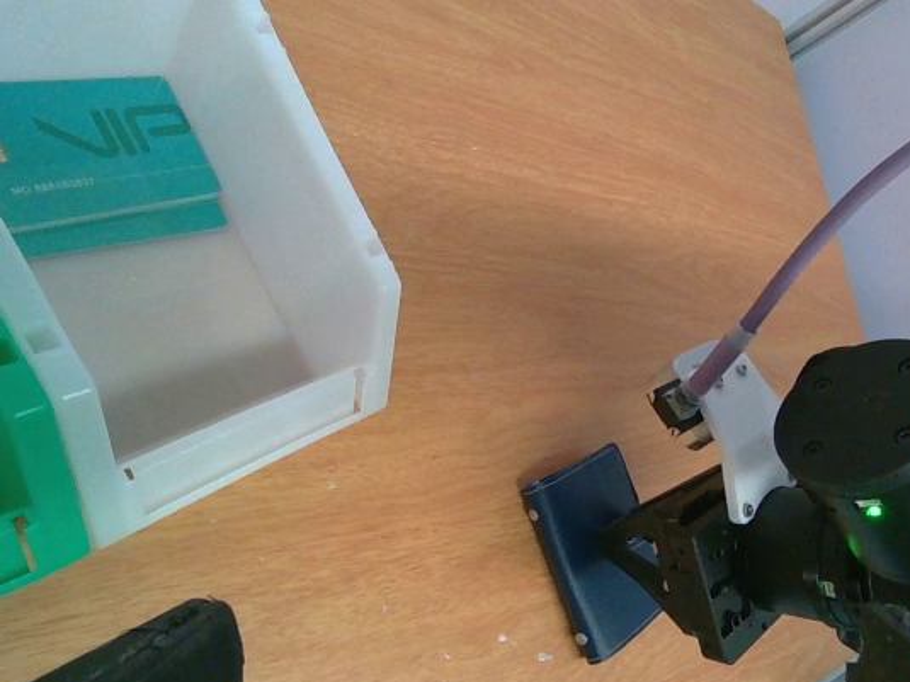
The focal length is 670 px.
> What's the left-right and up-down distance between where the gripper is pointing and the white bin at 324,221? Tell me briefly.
3.4 inches left and 0.9 inches up should do it.
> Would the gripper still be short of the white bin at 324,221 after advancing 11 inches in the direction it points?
nope
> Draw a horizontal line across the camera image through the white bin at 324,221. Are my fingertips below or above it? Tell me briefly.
The fingertips appear below the white bin at 324,221 in the camera image.
